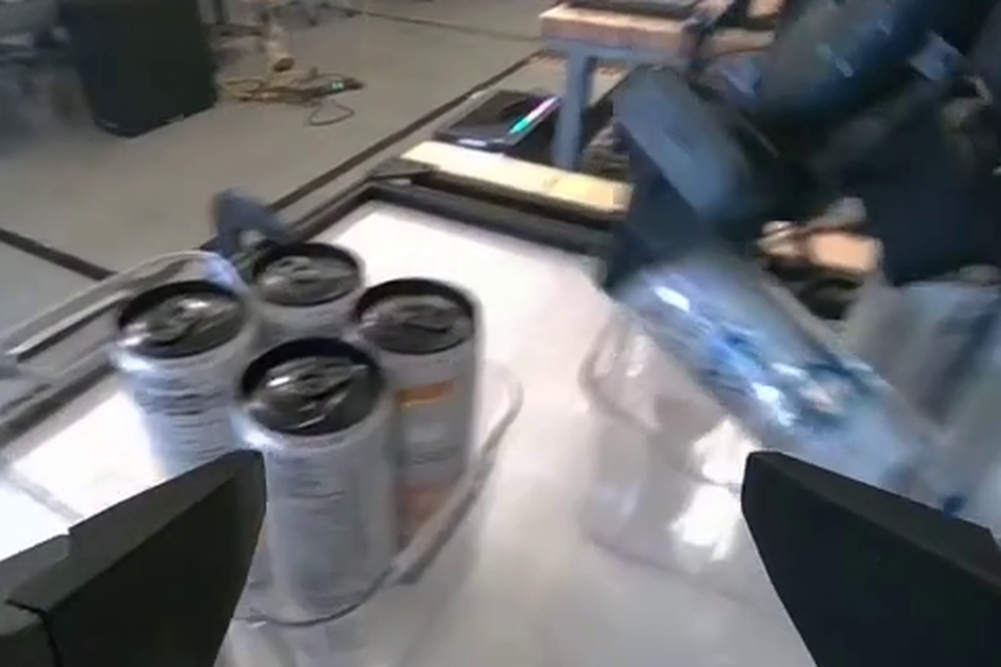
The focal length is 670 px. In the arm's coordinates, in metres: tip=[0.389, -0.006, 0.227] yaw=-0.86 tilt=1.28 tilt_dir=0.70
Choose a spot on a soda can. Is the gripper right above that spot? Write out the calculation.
Soda can: pixel (184, 343)
Spot straight below the gripper: below the picture
Gap right in the picture ≈ -0.116 m
Gap up in the picture ≈ 0.145 m
Picture right, in the arm's axes = (cos(yaw), sin(yaw)) = (cos(-0.86), sin(-0.86)) = (0.652, -0.758)
Picture up, in the arm's axes = (-sin(yaw), cos(yaw)) = (0.758, 0.652)
Move = gap right * picture right + gap up * picture up = -0.116 * (0.652, -0.758) + 0.145 * (0.758, 0.652) = (0.034, 0.182) m
New position = tip + move = (0.389, -0.006) + (0.034, 0.182) = (0.423, 0.176) m
Length of the move = sqrt(0.034^2 + 0.182^2) = 0.185 m
Lined up (within 0.02 m)? 0.185 >= 0.02, so no
